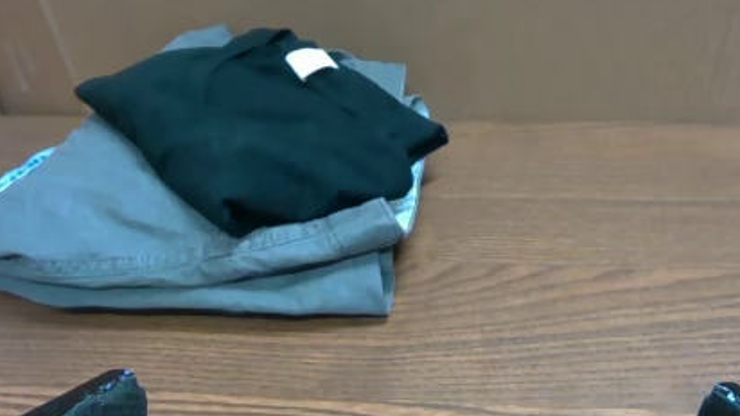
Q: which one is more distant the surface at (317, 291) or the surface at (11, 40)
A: the surface at (11, 40)
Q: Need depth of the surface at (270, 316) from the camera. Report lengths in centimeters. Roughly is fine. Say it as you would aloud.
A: thirty-seven centimetres
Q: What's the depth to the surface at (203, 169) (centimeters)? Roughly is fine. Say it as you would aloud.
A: thirty-five centimetres
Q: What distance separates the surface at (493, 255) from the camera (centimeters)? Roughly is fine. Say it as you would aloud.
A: forty-one centimetres
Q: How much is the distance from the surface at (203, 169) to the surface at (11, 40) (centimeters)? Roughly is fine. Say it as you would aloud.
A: forty-three centimetres
